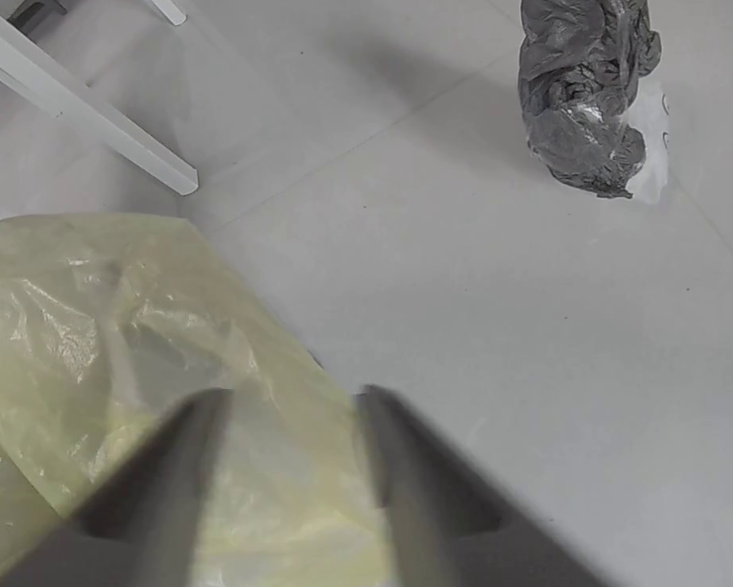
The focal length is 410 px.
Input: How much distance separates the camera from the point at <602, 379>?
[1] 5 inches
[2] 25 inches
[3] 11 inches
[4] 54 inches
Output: 3
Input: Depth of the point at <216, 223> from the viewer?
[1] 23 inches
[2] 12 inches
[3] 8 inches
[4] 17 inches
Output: 4
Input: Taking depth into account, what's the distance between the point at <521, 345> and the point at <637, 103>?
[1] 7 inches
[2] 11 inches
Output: 1
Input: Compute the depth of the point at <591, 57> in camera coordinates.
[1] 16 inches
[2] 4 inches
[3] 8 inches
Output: 3
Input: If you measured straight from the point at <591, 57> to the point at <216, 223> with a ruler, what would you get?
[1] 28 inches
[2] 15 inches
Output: 2
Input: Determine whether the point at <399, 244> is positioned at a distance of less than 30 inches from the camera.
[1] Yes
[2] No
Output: 1
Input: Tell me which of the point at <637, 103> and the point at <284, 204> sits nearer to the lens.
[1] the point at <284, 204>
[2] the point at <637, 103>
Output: 2
